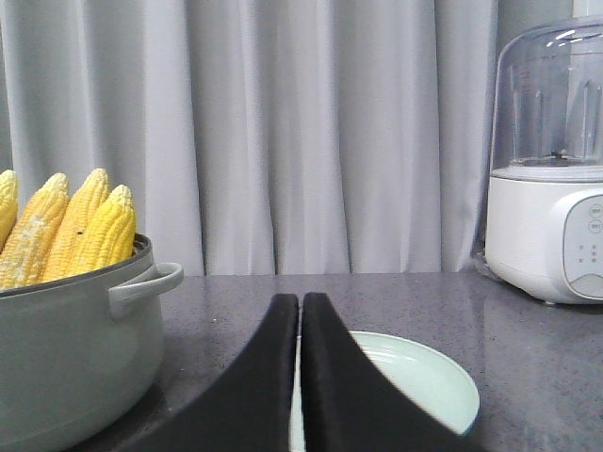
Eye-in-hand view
Measured in 3D, the distance from the green plate at pixel (x=415, y=382) to the white blender at pixel (x=552, y=160) is 0.423m.
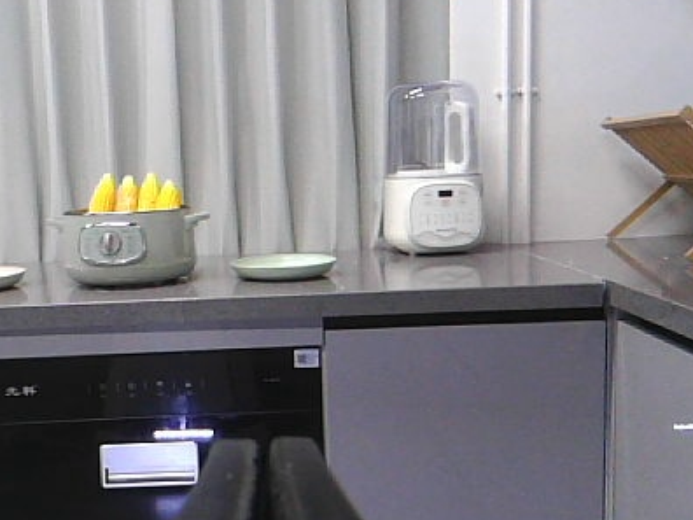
Measured in 3D, the distance from the blender at pixel (x=431, y=172) to pixel (x=669, y=372) is 0.737m.
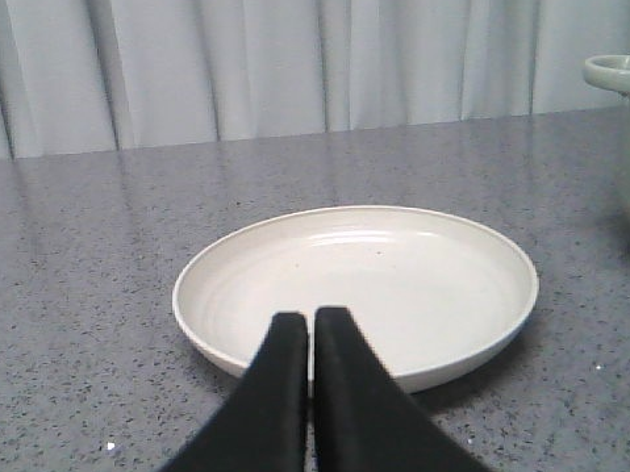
Measured in 3D, the distance from pixel (x=134, y=322) to the white plate at pixel (x=355, y=288) is 0.132m.
